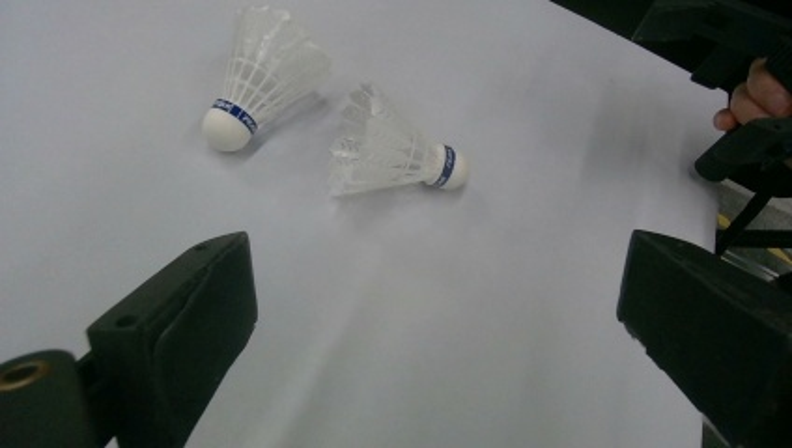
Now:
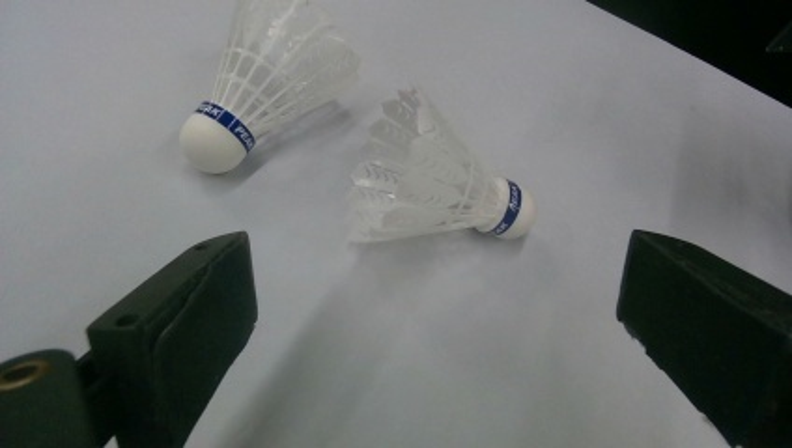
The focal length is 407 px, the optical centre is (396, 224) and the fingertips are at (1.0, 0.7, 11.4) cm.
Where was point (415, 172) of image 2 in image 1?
[371, 143]
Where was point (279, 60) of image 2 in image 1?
[271, 65]
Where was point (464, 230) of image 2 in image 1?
[416, 184]
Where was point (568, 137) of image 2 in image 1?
[503, 110]
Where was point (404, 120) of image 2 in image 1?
[366, 105]
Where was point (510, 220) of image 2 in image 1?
[447, 174]
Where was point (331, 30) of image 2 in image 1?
[308, 41]
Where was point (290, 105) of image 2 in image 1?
[281, 98]
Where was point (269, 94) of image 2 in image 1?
[266, 91]
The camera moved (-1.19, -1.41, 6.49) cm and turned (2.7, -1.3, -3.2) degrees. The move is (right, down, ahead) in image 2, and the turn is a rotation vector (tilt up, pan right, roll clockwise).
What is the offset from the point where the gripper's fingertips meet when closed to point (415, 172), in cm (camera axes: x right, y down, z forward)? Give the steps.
In image 1: (371, 143)
Lens distortion: small
Without the rotation = (371, 143) rotated by (-2.7, 1.3, 3.2) degrees = (384, 162)
Disparity in x = 384 - 415 = -31 px
Pixels from centre = 384 - 396 = -12 px
Depth = (focal length * move right - pixels from centre * move ahead) / disparity = (407 * (-1.19) - (-12) * 6.49) / (-31) = (-484.33 - (-77.88)) / (-31) = -406.45 / (-31) = 13.1 cm
Right of the camera = (x - centre x) * depth / focal length = (415 - 396) * 13.1 / 407 = 0.6 cm
Down from the camera = (y - centre y) * depth / focal length = (172 - 224) * 13.1 / 407 = -1.7 cm
Offset = (right, down, depth) - fingertips = (0.6, -1.7, 13.1) - (1.0, 0.7, 11.4) = (-0.4, -2.4, 1.7) cm
Would the fingertips close on that exact spot? no
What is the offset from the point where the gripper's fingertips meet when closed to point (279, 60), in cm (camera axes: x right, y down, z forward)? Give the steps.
In image 1: (271, 65)
Lens distortion: small
Without the rotation = (271, 65) rotated by (-2.7, 1.3, 3.2) degrees = (291, 81)
Disparity in y = 81 - 60 = 21 px
Pixels from centre = 81 - 224 = -143 px
Depth = (focal length * move down - pixels from centre * move ahead) / disparity = (407 * (-1.41) - (-143) * 6.49) / 21 = (-573.87 - (-928.07)) / 21 = 354.2 / 21 = 16.9 cm
Right of the camera = (x - centre x) * depth / focal length = (279 - 396) * 16.9 / 407 = -4.9 cm
Down from the camera = (y - centre y) * depth / focal length = (60 - 224) * 16.9 / 407 = -6.8 cm
Offset = (right, down, depth) - fingertips = (-4.9, -6.8, 16.9) - (1.0, 0.7, 11.4) = (-5.9, -7.5, 5.5) cm
Would the fingertips close on that exact spot? no
